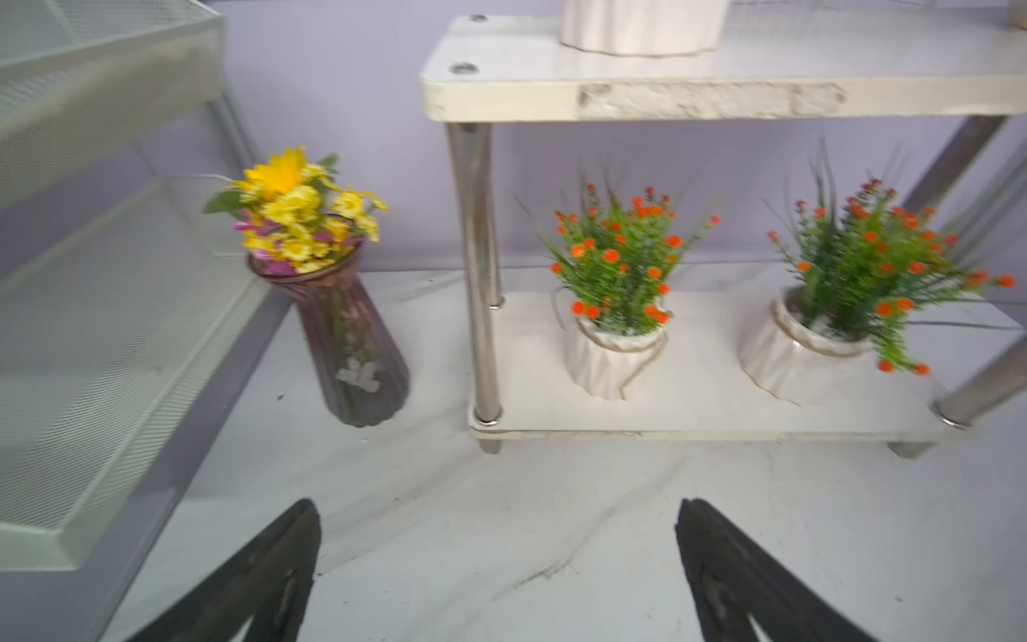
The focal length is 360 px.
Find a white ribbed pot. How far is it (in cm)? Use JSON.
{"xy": [607, 359], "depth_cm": 34.3}
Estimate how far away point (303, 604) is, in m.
0.09
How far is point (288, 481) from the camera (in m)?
0.39
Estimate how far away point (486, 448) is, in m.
0.40
